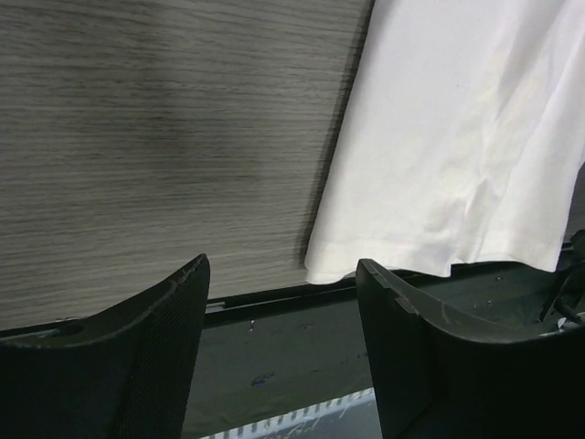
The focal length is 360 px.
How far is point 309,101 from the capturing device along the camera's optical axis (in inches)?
6.77

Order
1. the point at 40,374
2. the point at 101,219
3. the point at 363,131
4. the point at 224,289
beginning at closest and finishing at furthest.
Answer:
the point at 40,374 < the point at 101,219 < the point at 363,131 < the point at 224,289

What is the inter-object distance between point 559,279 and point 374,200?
0.282m

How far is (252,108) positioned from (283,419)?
0.793ft

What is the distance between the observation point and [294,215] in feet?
0.656

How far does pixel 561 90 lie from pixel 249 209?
0.215 m

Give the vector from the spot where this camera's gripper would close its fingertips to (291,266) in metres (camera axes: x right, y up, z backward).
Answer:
(0.002, -0.009, -0.067)

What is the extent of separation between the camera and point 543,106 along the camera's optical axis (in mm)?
224

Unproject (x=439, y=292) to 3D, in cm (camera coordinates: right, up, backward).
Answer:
(11.8, -5.7, -28.8)

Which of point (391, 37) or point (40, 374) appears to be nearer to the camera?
point (40, 374)

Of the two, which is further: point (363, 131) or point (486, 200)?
point (486, 200)

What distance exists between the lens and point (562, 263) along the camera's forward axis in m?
0.353

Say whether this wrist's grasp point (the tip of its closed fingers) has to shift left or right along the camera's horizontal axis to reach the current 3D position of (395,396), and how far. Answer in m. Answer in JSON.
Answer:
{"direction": "right", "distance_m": 0.032}

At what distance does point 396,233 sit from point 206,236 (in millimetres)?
119

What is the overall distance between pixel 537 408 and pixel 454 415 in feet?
0.072

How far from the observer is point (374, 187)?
20.3 cm

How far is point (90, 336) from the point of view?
0.235 ft

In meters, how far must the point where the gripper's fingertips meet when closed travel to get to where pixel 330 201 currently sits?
0.059

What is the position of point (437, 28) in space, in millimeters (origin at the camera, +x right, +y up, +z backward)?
(71, 95, -175)

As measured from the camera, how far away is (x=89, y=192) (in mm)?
153

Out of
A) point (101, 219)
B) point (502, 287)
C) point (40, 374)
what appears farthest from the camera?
point (502, 287)

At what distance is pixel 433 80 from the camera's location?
0.618 feet

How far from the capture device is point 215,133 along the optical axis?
162 millimetres

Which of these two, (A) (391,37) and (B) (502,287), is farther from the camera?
(B) (502,287)

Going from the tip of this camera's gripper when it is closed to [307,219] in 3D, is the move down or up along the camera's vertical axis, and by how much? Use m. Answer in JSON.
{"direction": "up", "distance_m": 0.020}

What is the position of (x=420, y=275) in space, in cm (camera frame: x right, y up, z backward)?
(9.6, -4.1, -27.2)

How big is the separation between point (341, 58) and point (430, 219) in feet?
0.399
